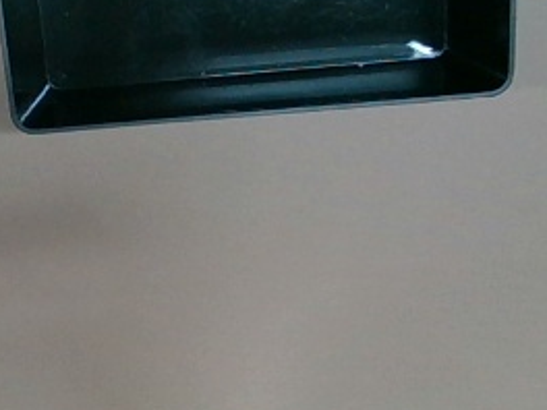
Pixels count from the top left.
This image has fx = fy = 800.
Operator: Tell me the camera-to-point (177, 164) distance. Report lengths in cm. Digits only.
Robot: 62.7
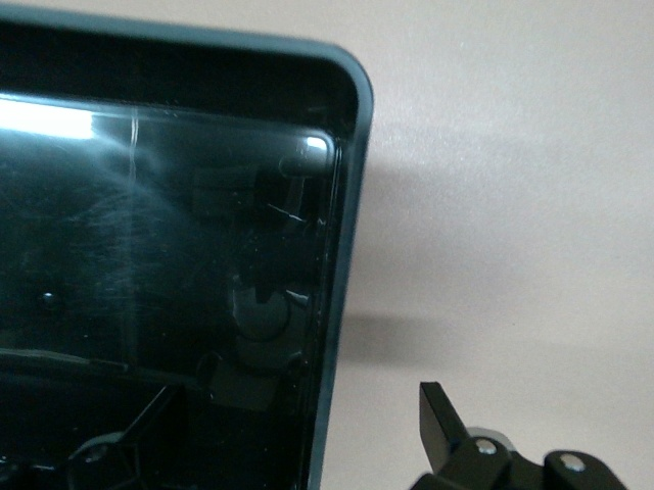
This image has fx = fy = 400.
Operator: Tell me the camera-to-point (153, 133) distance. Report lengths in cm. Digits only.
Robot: 19.8
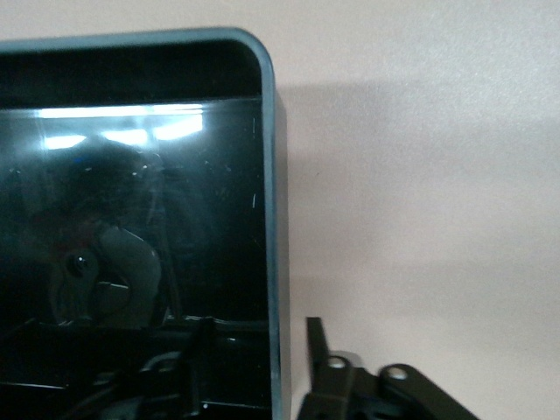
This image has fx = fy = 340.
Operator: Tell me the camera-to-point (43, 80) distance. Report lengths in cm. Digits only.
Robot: 14.8
